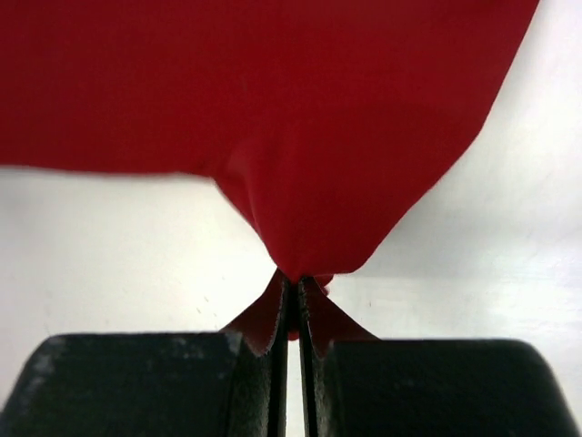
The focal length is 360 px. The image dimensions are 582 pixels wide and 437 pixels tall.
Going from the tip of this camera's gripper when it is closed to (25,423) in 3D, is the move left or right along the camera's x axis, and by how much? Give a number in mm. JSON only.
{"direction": "left", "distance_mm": 21}

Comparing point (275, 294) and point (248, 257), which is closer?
point (275, 294)

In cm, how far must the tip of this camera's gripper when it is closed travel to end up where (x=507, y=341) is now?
11.7

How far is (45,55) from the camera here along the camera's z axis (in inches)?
12.95

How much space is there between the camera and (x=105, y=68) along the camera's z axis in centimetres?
31.8

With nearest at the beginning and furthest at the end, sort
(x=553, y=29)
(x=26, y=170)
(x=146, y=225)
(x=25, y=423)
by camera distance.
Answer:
(x=25, y=423)
(x=553, y=29)
(x=146, y=225)
(x=26, y=170)

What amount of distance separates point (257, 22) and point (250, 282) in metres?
0.215

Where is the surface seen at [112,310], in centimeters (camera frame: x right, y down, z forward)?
(-20.2, 9.4, 38.6)

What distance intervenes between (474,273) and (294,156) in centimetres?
15.8

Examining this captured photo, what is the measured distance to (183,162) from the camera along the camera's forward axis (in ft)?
1.058

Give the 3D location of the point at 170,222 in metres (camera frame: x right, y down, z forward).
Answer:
(-0.125, -0.002, 0.349)

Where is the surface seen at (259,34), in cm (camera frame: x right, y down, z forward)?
(-3.0, -14.7, 27.4)

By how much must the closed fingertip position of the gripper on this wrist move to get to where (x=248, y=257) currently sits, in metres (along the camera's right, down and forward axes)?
(-0.043, 0.012, 0.174)

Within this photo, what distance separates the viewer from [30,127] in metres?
0.357

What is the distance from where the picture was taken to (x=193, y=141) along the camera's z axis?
0.311 meters

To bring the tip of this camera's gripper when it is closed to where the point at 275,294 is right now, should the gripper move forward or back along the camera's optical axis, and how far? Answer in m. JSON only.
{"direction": "back", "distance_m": 0.035}

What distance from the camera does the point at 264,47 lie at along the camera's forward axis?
0.904 feet

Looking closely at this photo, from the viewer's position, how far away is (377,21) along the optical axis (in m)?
0.246

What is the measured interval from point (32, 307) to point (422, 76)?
1.619ft

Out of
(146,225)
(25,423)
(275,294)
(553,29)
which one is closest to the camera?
(25,423)

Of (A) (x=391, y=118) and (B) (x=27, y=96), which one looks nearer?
(A) (x=391, y=118)

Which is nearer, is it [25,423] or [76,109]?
[25,423]

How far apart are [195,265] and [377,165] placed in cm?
19.6

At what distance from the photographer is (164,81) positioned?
12.08 inches

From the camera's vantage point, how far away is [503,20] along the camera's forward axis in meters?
0.231

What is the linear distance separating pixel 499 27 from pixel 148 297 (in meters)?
0.377

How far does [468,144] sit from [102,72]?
1.037ft
